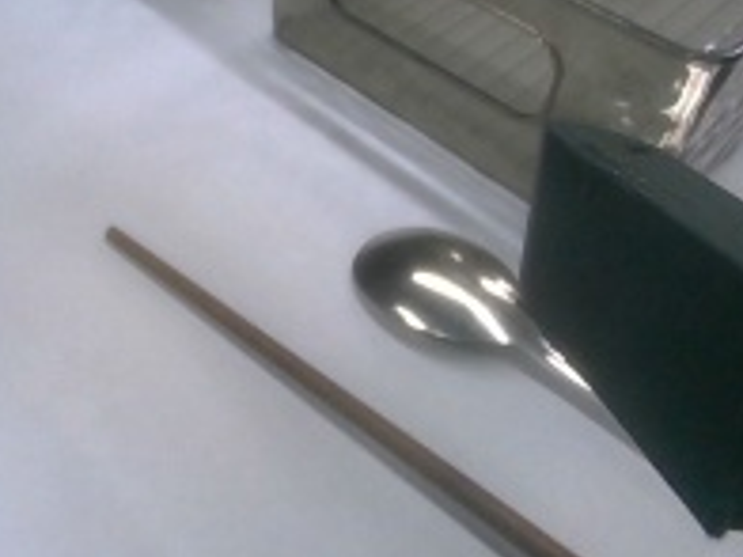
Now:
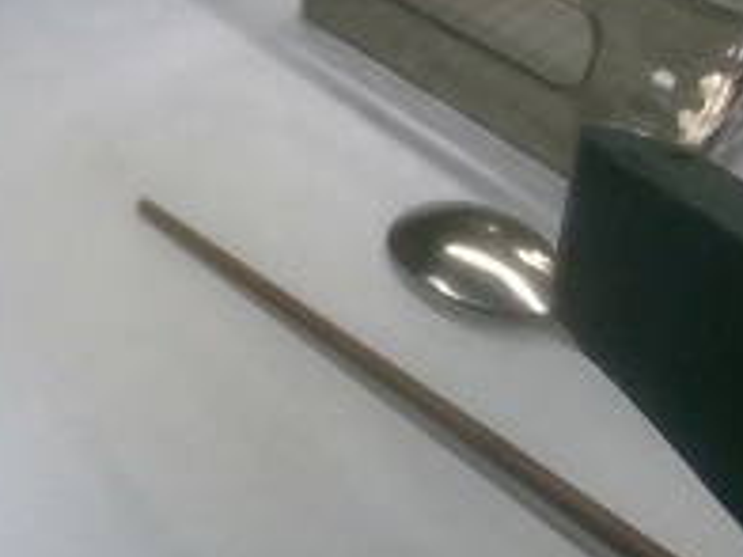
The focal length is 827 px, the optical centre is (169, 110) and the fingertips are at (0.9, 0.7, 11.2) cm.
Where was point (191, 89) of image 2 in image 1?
[162, 112]
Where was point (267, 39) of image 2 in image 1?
[239, 61]
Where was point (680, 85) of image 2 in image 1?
[639, 115]
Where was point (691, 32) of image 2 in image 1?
[647, 66]
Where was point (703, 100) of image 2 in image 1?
[661, 131]
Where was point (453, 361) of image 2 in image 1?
[412, 392]
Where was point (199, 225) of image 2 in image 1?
[167, 254]
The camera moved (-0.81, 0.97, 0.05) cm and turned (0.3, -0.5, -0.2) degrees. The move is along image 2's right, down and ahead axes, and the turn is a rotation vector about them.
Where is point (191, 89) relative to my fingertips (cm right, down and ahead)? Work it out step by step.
Same point in image 1: (162, 112)
Lens distortion: small
Without the rotation = (162, 112) rotated by (-0.3, 0.5, 0.2) degrees = (169, 116)
Disparity in y = 116 - 89 = 27 px
Pixels from centre = 116 - 110 = 6 px
Depth = (focal length * move down - pixels from centre * move ahead) / disparity = (827 * 0.97 - 6 * 0.05) / 27 = (802.19 - 0.3) / 27 = 801.89 / 27 = 29.7 cm
Right of the camera = (x - centre x) * depth / focal length = (191 - 169) * 29.7 / 827 = 0.8 cm
Down from the camera = (y - centre y) * depth / focal length = (89 - 110) * 29.7 / 827 = -0.8 cm
Offset = (right, down, depth) - fingertips = (0.8, -0.8, 29.7) - (0.9, 0.7, 11.2) = (-0.1, -1.5, 18.5) cm
Between the fingers? no
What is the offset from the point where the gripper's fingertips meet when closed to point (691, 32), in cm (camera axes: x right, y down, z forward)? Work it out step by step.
Same point in image 1: (647, 66)
Lens distortion: small
Without the rotation = (647, 66) rotated by (-0.3, 0.5, 0.2) degrees = (657, 72)
Disparity in y = 72 - 32 = 40 px
Pixels from centre = 72 - 110 = -38 px
Depth = (focal length * move down - pixels from centre * move ahead) / disparity = (827 * 0.97 - (-38) * 0.05) / 40 = (802.19 - (-1.9)) / 40 = 804.09 / 40 = 20.1 cm
Right of the camera = (x - centre x) * depth / focal length = (691 - 169) * 20.1 / 827 = 12.7 cm
Down from the camera = (y - centre y) * depth / focal length = (32 - 110) * 20.1 / 827 = -1.9 cm
Offset = (right, down, depth) - fingertips = (12.7, -1.9, 20.1) - (0.9, 0.7, 11.2) = (11.8, -2.6, 8.9) cm
Between the fingers? no
